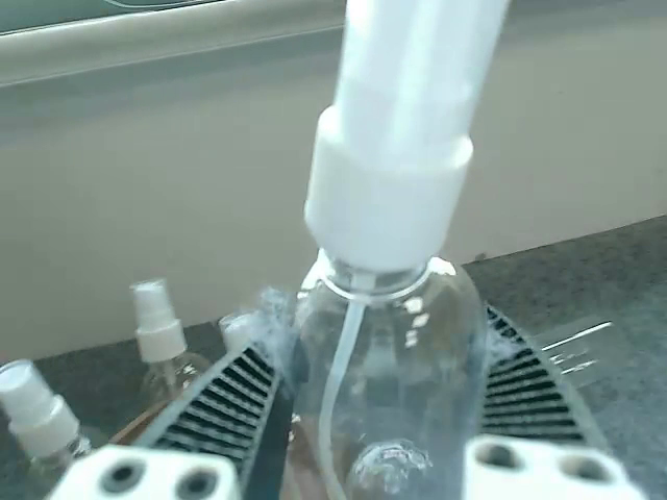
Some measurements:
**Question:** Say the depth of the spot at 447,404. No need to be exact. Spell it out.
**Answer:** four inches

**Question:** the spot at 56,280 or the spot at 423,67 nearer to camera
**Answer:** the spot at 423,67

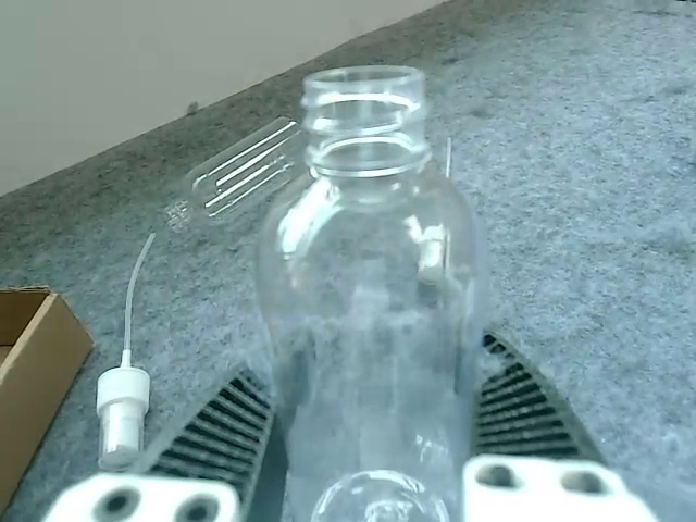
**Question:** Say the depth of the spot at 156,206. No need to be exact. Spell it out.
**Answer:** fifteen inches

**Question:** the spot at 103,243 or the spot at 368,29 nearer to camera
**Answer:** the spot at 103,243

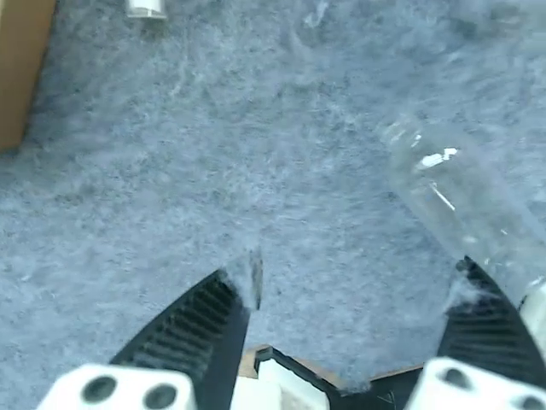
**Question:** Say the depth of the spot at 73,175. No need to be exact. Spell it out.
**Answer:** eight inches

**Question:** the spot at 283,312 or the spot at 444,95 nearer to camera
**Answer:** the spot at 444,95

